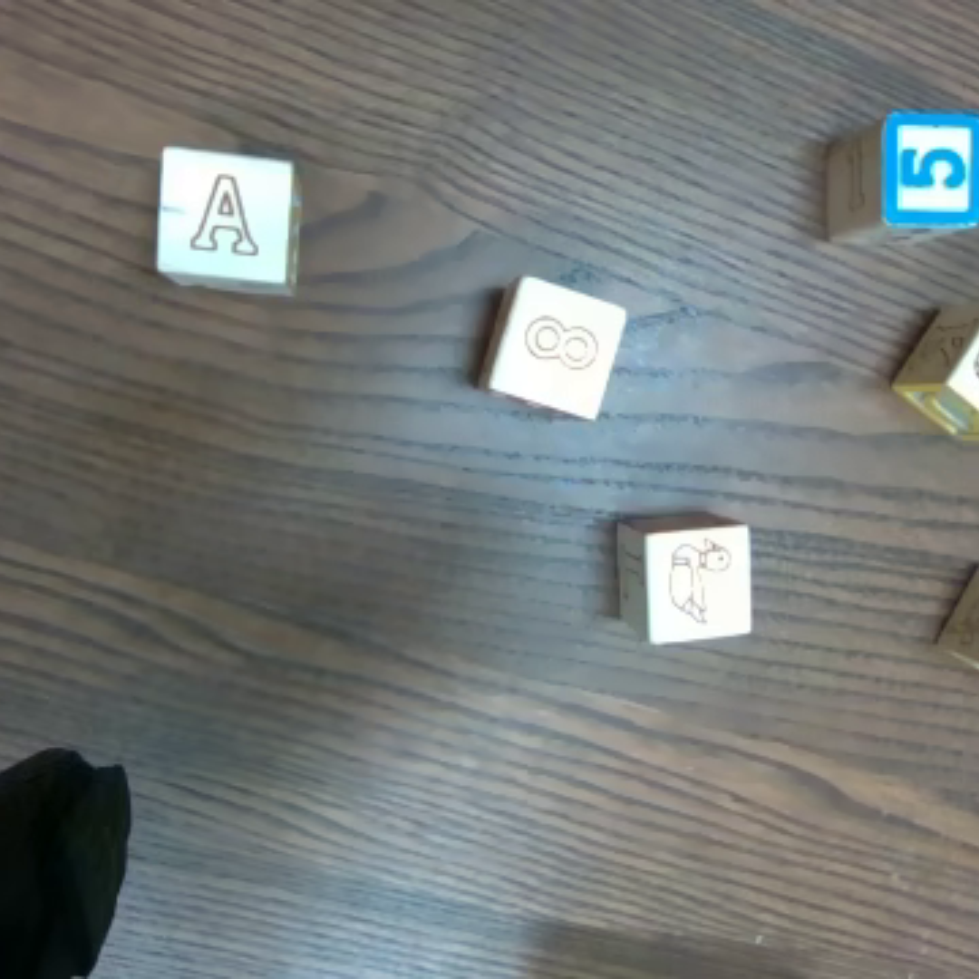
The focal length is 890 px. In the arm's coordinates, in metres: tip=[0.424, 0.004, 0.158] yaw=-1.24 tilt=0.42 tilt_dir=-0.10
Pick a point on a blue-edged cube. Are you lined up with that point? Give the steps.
Blue-edged cube: pixel (912, 164)
Where the gripper would land: (421, 566)
Offset right in the picture ≈ 0.129 m
Offset up in the picture ≈ 0.112 m
Picture right, in the arm's axes = (cos(yaw), sin(yaw)) = (cos(-1.24), sin(-1.24)) = (0.325, -0.946)
Picture up, in the arm's axes = (-sin(yaw), cos(yaw)) = (0.946, 0.325)
Move = offset right × picture right + offset up × picture up = 0.129 × (0.325, -0.946) + 0.112 × (0.946, 0.325) = (0.148, -0.086) m
Target = tip + move = (0.424, 0.004) + (0.148, -0.086) = (0.572, -0.082) m
Length of the move = √(0.148² + (-0.086)²) = 0.171 m
Lined up (within 0.02 m)? 0.171 ≥ 0.02, so no
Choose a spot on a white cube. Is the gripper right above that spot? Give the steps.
White cube: pixel (229, 194)
Where the gripper would land: (421, 566)
Offset right in the picture ≈ -0.048 m
Offset up in the picture ≈ 0.095 m
Picture right, in the arm's axes = (cos(yaw), sin(yaw)) = (cos(-1.24), sin(-1.24)) = (0.325, -0.946)
Picture up, in the arm's axes = (-sin(yaw), cos(yaw)) = (0.946, 0.325)
Move = offset right × picture right + offset up × picture up = -0.048 × (0.325, -0.946) + 0.095 × (0.946, 0.325) = (0.074, 0.076) m
Target = tip + move = (0.424, 0.004) + (0.074, 0.076) = (0.498, 0.080) m
Length of the move = √(0.074² + 0.076²) = 0.106 m
Lined up (within 0.02 m)? 0.106 ≥ 0.02, so no
